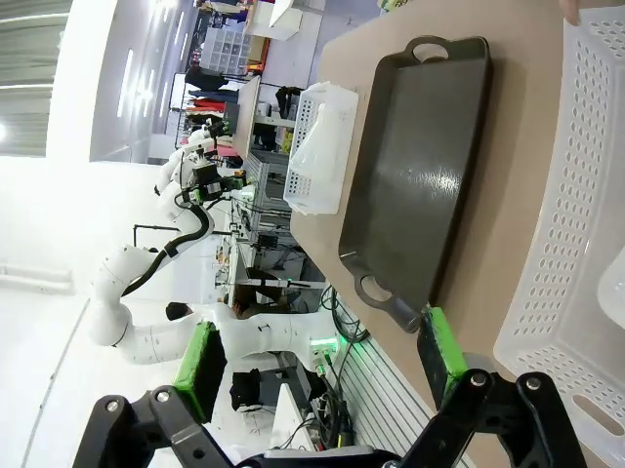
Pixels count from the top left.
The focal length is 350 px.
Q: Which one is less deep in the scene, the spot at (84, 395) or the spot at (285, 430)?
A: The spot at (285, 430)
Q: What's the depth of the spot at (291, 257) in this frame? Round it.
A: 11ft
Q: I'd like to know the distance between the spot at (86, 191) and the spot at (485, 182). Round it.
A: 16ft
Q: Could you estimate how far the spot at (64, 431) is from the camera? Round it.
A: 7ft
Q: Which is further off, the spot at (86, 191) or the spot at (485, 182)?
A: The spot at (86, 191)
